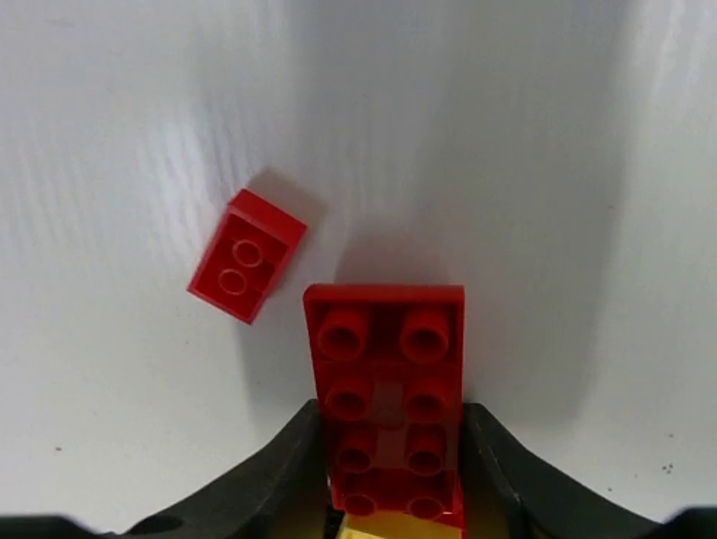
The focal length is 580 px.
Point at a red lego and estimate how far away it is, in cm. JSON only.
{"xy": [255, 238], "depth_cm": 11.9}
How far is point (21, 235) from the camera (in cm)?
13.2
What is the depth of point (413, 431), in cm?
13.1
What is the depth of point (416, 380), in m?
0.125
